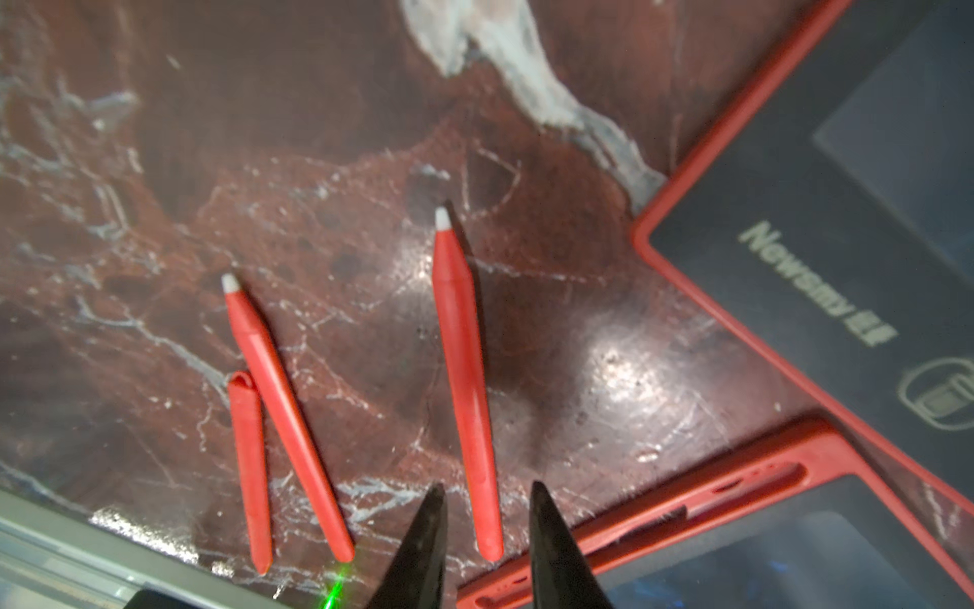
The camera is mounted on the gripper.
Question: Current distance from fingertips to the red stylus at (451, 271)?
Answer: Approximately 6.1 cm.

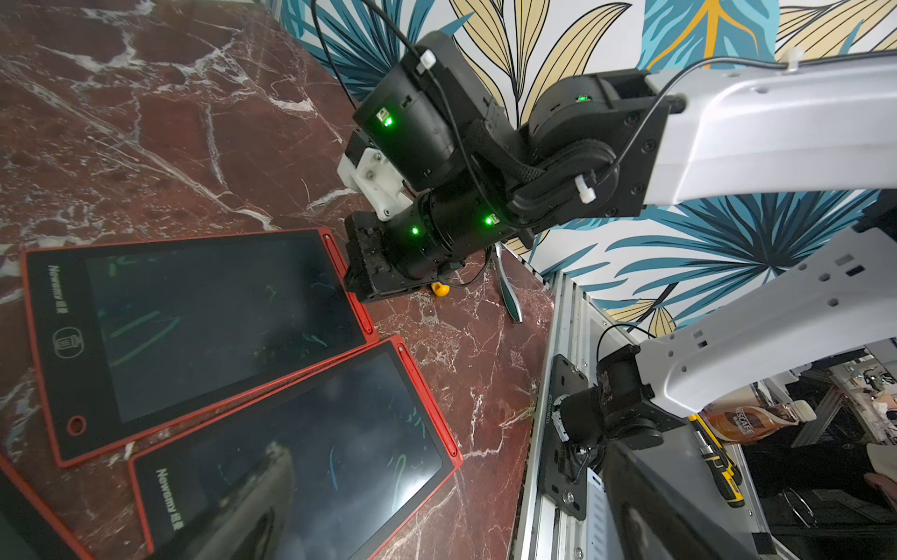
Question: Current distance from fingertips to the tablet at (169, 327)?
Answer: Approximately 25.9 cm.

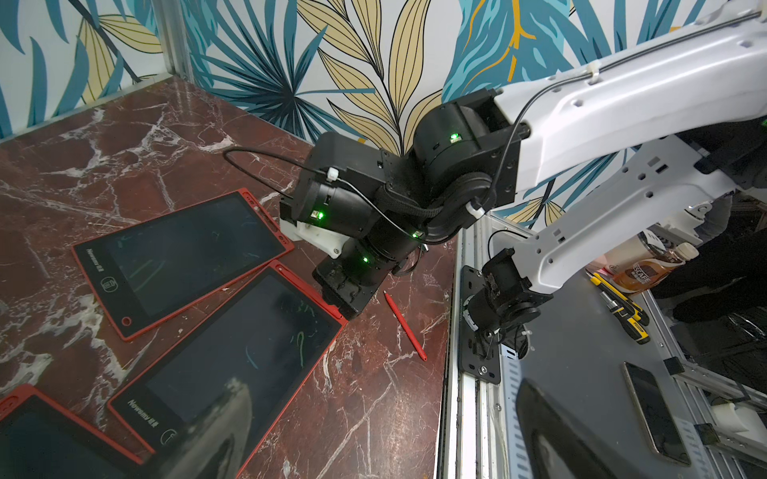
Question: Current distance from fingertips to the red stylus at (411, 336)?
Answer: Approximately 34.2 cm.

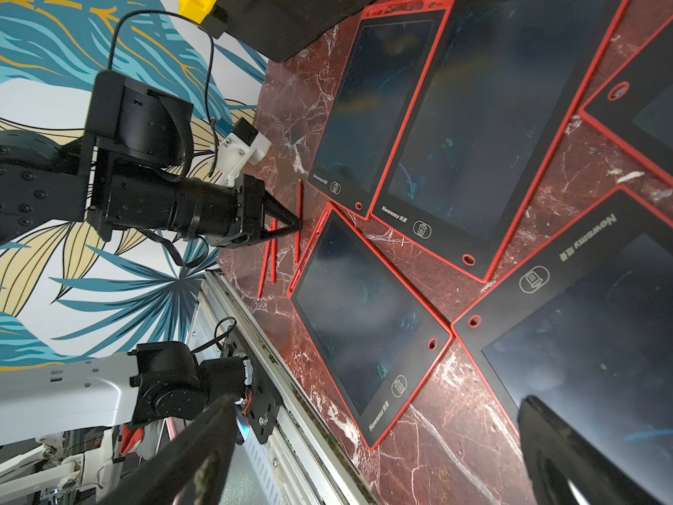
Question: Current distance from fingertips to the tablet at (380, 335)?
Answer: Approximately 19.0 cm.

